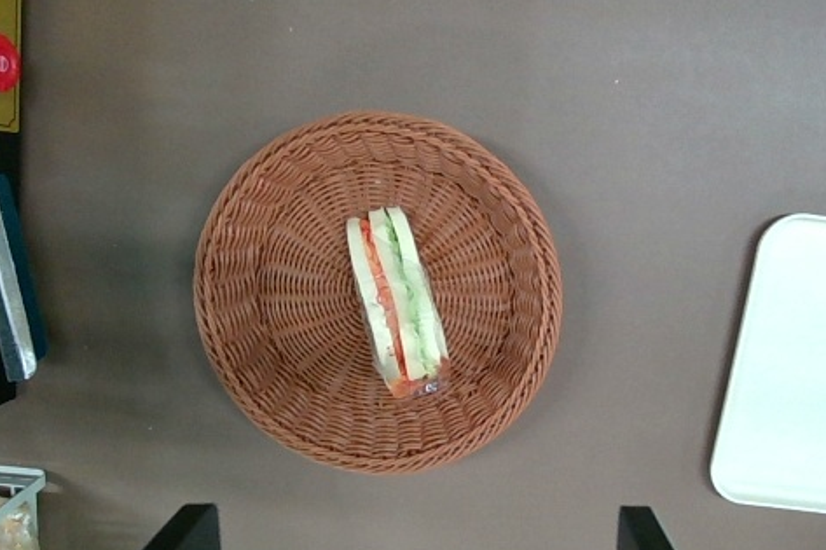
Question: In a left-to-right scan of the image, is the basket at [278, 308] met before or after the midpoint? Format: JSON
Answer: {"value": "before"}

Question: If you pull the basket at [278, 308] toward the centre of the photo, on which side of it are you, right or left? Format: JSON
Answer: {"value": "right"}

